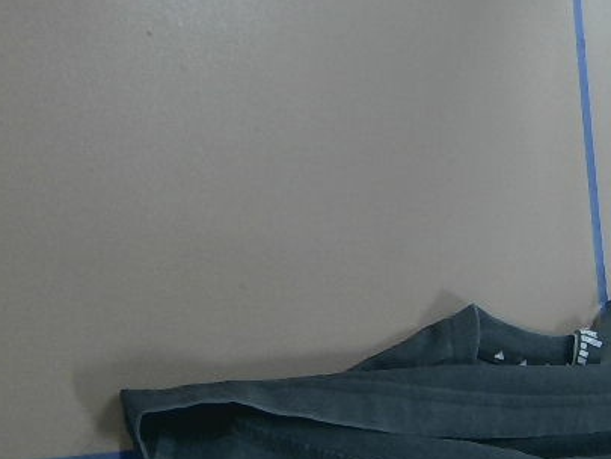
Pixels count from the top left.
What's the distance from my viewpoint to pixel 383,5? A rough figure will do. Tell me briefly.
Depth: 36 centimeters.
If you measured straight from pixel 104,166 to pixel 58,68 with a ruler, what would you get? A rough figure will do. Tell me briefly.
Estimated: 4 centimeters.
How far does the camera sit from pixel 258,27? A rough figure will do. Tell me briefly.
The depth is 31 centimeters.
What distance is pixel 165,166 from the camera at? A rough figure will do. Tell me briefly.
It's roughly 27 centimeters from the lens.
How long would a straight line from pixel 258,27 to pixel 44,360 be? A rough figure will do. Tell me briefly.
About 16 centimeters apart.
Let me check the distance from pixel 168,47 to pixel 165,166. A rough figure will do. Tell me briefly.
Roughly 5 centimeters.
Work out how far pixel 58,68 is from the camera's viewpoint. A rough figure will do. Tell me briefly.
It's roughly 25 centimeters from the lens.
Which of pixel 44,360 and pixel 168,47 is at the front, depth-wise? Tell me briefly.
It looks like pixel 44,360 is nearer.
